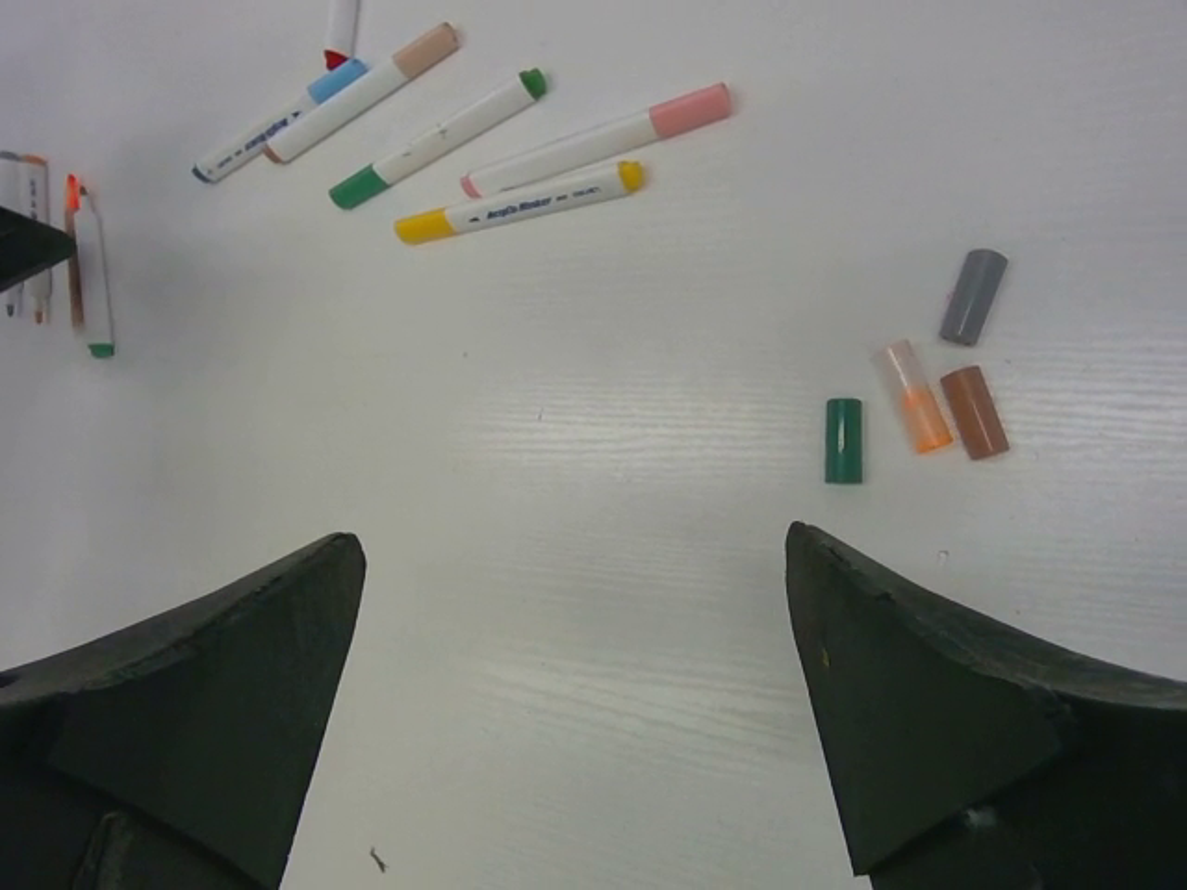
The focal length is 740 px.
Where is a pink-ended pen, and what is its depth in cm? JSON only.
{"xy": [594, 139], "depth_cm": 30.1}
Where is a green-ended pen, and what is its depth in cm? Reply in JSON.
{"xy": [434, 136], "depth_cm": 33.4}
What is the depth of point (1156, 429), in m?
0.223
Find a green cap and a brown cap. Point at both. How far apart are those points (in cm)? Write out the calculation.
Green cap: pixel (844, 442), depth ≈ 25.5 cm
Brown cap: pixel (974, 412), depth ≈ 23.7 cm
Difference across the image ≈ 3.8 cm
Depth difference = 25.5 - 23.7 = 1.8 cm
Total distance = √(difference across the image² + depth difference²) = √(3.8² + 1.8²) = 4.2 cm
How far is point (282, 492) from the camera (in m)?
0.379
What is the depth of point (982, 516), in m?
0.242
